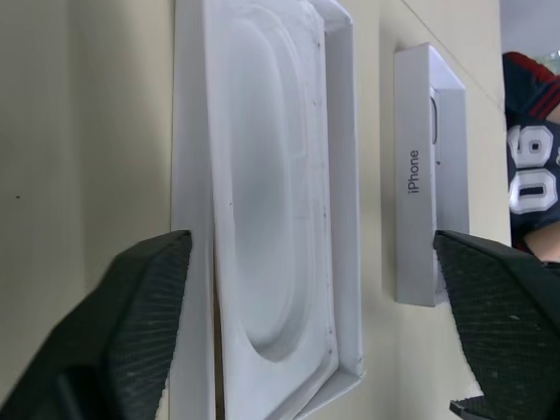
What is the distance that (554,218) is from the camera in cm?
95.9

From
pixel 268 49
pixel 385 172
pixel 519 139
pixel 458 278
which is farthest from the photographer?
pixel 519 139

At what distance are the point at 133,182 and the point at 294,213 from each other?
8.0cm

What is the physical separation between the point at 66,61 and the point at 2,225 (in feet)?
0.153

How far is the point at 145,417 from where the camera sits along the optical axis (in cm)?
7.0

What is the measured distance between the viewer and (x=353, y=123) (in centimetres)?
19.9

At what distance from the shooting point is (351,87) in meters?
0.199

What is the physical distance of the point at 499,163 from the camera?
2.046 feet

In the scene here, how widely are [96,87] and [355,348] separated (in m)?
0.160

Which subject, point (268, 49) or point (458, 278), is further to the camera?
point (268, 49)

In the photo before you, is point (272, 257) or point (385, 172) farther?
point (385, 172)

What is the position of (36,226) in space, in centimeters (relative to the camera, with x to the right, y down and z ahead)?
(-6.0, 0.4, 9.7)

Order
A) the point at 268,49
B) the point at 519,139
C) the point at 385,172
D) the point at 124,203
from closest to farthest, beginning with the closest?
the point at 124,203 → the point at 268,49 → the point at 385,172 → the point at 519,139

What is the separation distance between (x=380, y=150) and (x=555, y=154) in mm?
892

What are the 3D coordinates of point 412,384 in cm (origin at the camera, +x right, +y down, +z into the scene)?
(9.9, 13.1, 29.6)

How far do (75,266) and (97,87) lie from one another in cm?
5.0

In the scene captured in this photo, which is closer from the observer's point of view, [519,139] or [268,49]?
[268,49]

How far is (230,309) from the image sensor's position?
11.9 centimetres

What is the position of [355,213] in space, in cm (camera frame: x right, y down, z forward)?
(3.8, 0.2, 19.9)

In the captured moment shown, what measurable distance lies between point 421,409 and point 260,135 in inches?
10.32

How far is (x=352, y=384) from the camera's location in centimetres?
18.8

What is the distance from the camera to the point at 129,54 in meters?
0.120

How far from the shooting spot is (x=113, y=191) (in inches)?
4.47
